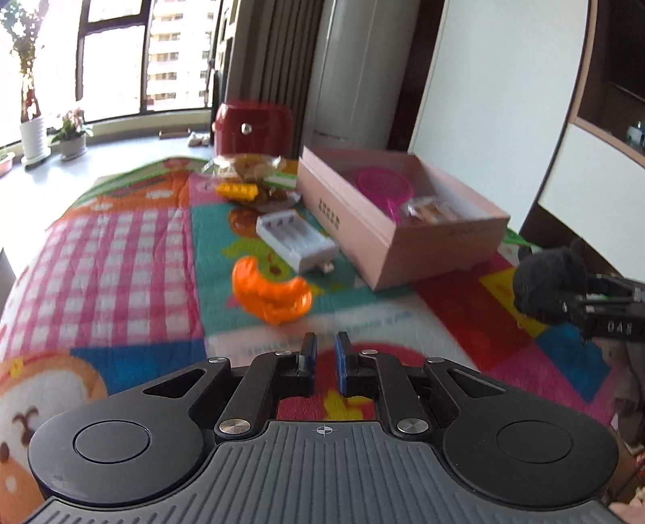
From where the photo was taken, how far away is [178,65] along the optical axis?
2091mm

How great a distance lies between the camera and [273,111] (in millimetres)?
838

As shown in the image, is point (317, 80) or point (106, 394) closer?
point (106, 394)

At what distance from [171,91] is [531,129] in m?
2.91

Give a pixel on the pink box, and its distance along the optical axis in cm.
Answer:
(387, 242), 24.3 cm

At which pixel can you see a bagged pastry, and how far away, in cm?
(248,165), 36.6 cm

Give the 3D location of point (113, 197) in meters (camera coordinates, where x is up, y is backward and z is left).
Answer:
(0.091, -0.321, 0.280)

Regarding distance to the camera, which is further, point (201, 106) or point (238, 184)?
point (201, 106)

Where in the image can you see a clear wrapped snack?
(433, 211)

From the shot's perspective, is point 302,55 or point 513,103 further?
point 302,55

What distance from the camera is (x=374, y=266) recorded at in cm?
26.1

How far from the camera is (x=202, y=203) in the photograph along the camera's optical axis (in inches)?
13.50

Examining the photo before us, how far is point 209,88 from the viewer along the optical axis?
224.9 cm

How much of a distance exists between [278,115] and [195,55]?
2187 mm

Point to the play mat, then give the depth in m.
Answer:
[121, 250], 0.247 m

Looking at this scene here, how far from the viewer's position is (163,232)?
11.19 inches

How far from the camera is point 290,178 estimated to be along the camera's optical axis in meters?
0.45

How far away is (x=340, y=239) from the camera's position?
0.31 m

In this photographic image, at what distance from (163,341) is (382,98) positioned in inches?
41.97

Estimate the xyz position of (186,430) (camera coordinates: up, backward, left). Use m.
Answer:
(-0.037, -0.056, 0.031)

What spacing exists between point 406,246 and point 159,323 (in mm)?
207
